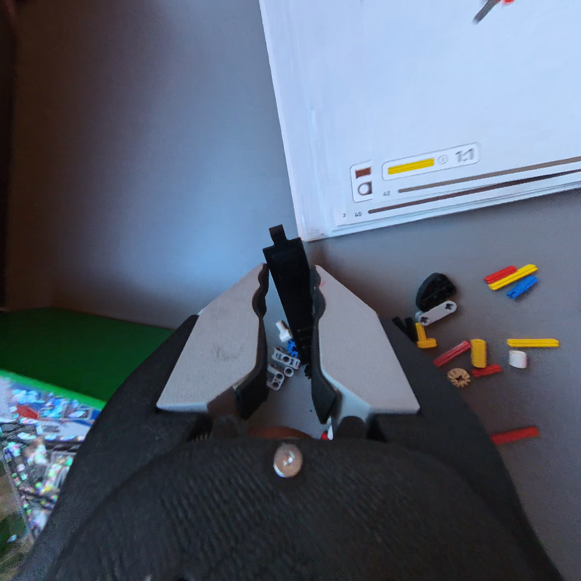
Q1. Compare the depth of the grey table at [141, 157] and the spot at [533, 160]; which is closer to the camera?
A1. spot at [533, 160]

